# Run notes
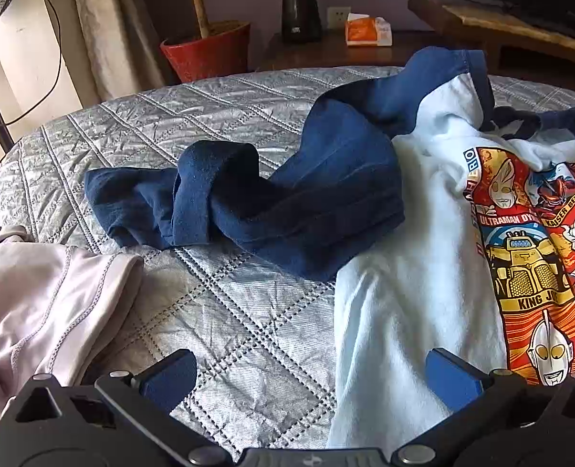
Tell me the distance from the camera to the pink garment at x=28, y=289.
around 7.9 inches
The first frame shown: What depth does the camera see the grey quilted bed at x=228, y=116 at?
around 12.9 inches
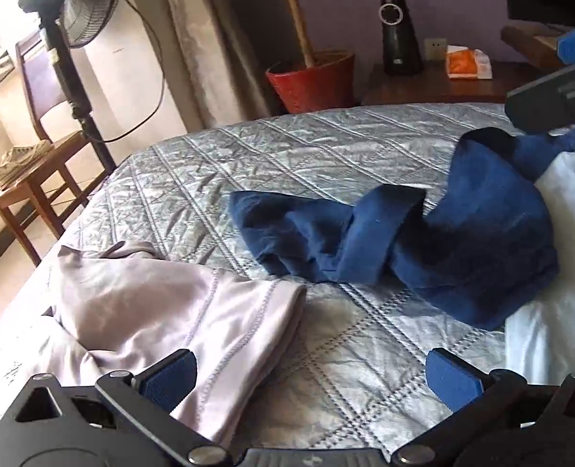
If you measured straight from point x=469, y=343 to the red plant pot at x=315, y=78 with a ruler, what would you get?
around 30.1 inches
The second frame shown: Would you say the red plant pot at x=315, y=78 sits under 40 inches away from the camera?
yep
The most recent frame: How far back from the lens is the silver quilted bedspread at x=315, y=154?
around 13.8 inches
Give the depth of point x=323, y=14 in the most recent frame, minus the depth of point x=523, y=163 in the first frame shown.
29.7 inches
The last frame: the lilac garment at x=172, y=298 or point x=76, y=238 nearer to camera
the lilac garment at x=172, y=298
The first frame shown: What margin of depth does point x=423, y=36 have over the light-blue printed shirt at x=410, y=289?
around 27.6 inches
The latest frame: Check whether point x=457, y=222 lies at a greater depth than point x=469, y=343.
yep
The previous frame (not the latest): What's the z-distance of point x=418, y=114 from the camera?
around 9.8 inches
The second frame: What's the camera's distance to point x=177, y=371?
around 4.5 inches
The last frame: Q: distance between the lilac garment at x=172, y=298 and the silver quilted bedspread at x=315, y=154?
around 7.9 inches
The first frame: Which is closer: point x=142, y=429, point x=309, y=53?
point x=142, y=429
